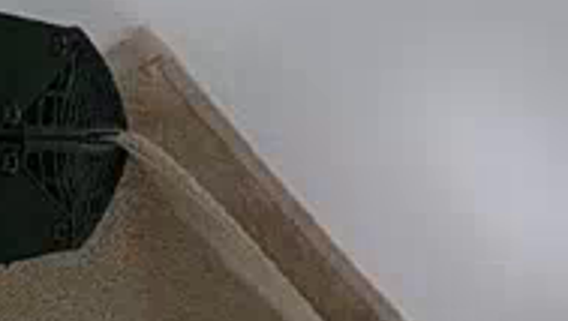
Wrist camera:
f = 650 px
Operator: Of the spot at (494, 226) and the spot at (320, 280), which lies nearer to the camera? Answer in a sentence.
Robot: Comparing how far the spot at (494, 226) and the spot at (320, 280) are from the camera, the nearer is the spot at (320, 280).
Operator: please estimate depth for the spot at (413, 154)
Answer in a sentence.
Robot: Looking through the camera, the spot at (413, 154) is about 366 mm away.
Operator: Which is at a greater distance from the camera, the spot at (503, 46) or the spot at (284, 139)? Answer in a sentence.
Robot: Ranking the spot at (503, 46) and the spot at (284, 139) by depth, the farther comes out as the spot at (503, 46).
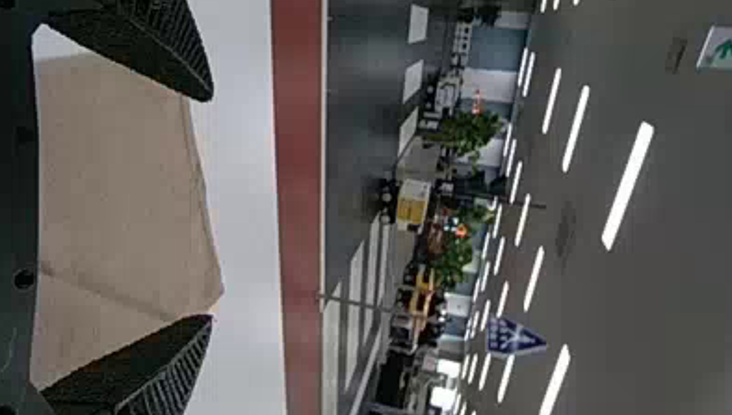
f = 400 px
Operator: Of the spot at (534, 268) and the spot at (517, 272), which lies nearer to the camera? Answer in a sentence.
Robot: Comparing how far the spot at (534, 268) and the spot at (517, 272) are from the camera, the nearer is the spot at (534, 268).
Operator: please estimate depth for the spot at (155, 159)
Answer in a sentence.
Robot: Looking through the camera, the spot at (155, 159) is about 412 mm away.
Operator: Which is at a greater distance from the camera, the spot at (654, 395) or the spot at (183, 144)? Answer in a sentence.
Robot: Ranking the spot at (654, 395) and the spot at (183, 144) by depth, the farther comes out as the spot at (654, 395).
